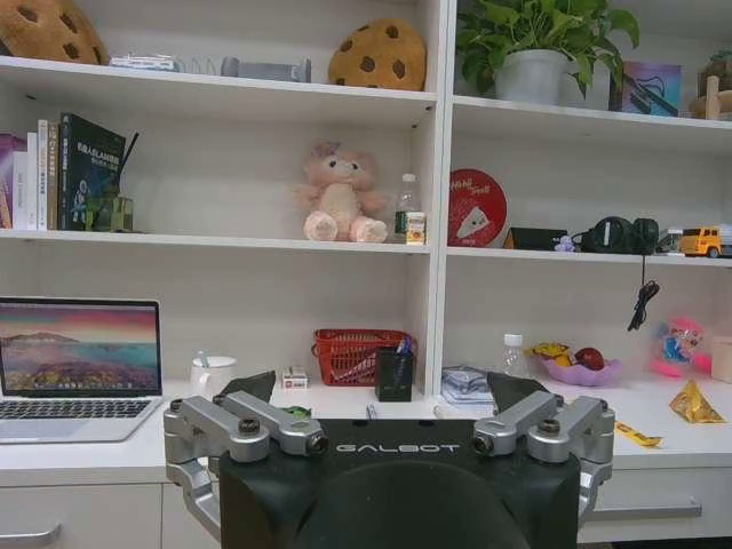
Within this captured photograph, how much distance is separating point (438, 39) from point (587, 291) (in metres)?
0.835

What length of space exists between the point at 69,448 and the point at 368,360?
62.1 cm

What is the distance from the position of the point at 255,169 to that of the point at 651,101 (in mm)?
1061

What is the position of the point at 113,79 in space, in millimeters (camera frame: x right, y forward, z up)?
(-527, 945, 424)

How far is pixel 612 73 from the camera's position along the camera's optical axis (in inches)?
43.87

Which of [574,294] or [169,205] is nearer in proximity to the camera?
[169,205]

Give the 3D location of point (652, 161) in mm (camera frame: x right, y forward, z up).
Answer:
(885, 1347, 353)

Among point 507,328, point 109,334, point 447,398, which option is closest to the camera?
point 109,334

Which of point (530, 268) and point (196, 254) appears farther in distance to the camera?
point (530, 268)

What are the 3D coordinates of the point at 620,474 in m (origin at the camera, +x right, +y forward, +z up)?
(0.438, 0.748, -0.332)

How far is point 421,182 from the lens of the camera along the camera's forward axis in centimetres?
112.2

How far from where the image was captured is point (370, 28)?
3.688 feet

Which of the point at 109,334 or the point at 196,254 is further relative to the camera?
the point at 196,254

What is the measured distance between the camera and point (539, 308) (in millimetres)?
1323

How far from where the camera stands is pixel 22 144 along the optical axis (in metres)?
0.988

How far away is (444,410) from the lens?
94.5cm

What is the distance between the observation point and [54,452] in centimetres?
67.4

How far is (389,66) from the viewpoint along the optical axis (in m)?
1.094

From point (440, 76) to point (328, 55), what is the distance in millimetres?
359

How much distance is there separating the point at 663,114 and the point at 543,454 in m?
1.380

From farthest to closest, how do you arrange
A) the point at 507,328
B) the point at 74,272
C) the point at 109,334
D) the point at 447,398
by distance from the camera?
the point at 507,328
the point at 74,272
the point at 447,398
the point at 109,334

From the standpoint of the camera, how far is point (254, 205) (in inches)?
47.40

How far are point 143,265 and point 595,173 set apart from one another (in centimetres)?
131.0
